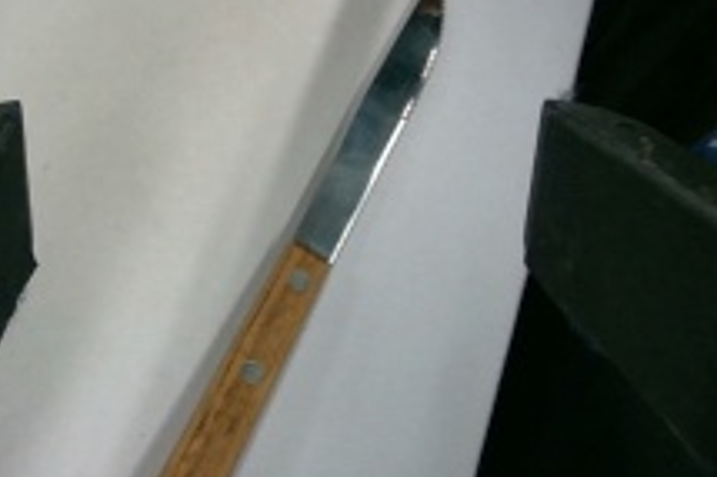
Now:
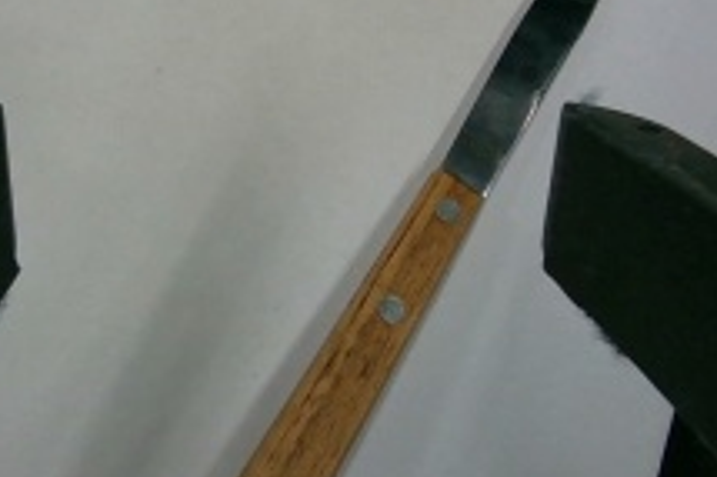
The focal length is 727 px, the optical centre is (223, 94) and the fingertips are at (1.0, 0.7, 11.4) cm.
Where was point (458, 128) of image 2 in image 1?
[309, 201]
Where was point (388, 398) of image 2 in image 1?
[252, 450]
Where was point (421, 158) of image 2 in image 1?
[278, 231]
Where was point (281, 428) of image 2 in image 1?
out of view
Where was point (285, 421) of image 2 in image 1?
out of view
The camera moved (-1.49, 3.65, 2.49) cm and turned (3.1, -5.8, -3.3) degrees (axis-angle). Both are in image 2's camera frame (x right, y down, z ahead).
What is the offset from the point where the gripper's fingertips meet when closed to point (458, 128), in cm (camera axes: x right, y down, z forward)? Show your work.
In image 1: (309, 201)
Lens distortion: small
With the camera's turn undone = (309, 201) rotated by (-3.1, 5.8, 3.3) degrees = (378, 251)
Shift in y = 251 - 128 = 123 px
Pixels from centre = 251 - 94 = 157 px
Depth = (focal length × move down - pixels from centre × move ahead) / shift = (727 × 3.65 - 157 × 2.49) / 123 = (2653.55 - 390.93) / 123 = 2262.62 / 123 = 18.4 cm
Right of the camera = (x - centre x) × depth / focal length = (458 - 223) × 18.4 / 727 = 5.9 cm
Down from the camera = (y - centre y) × depth / focal length = (128 - 94) × 18.4 / 727 = 0.9 cm
From the fingertips = (right, down, depth) - fingertips = (5.9, 0.9, 18.4) - (1.0, 0.7, 11.4) = (4.9, 0.2, 7.0) cm
Between the fingers? no
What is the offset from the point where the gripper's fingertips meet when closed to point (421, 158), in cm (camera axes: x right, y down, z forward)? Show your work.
In image 1: (278, 231)
Lens distortion: small
With the camera's turn undone = (278, 231) rotated by (-3.1, 5.8, 3.3) degrees = (345, 279)
Shift in y = 279 - 158 = 121 px
Pixels from centre = 279 - 94 = 185 px
Depth = (focal length × move down - pixels from centre × move ahead) / shift = (727 × 3.65 - 185 × 2.49) / 121 = (2653.55 - 460.65) / 121 = 2192.9 / 121 = 18.1 cm
Right of the camera = (x - centre x) × depth / focal length = (421 - 223) × 18.1 / 727 = 4.9 cm
Down from the camera = (y - centre y) × depth / focal length = (158 - 94) × 18.1 / 727 = 1.6 cm
From the fingertips = (right, down, depth) - fingertips = (4.9, 1.6, 18.1) - (1.0, 0.7, 11.4) = (3.9, 0.9, 6.7) cm
Between the fingers? no
